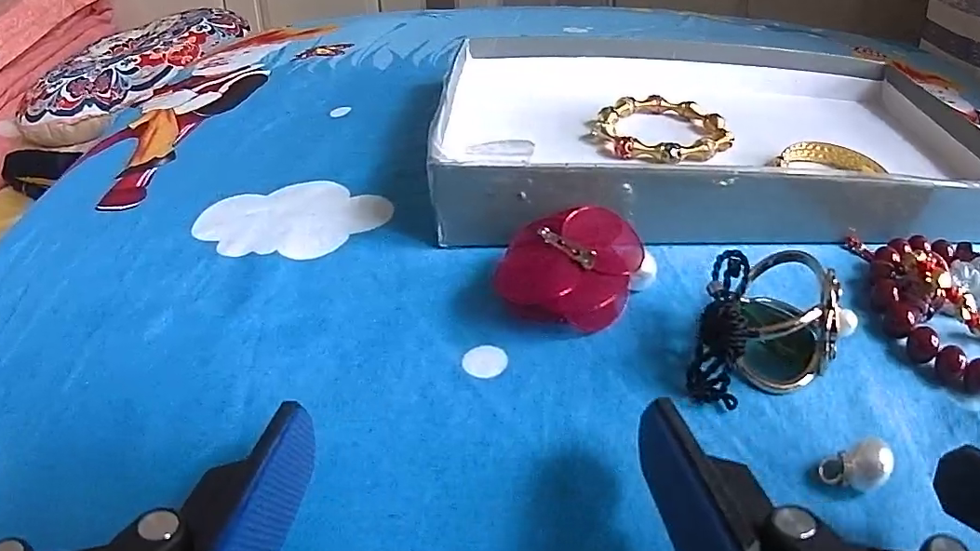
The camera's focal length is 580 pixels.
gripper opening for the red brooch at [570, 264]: 3.9 centimeters
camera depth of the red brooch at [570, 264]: 16.1 centimeters
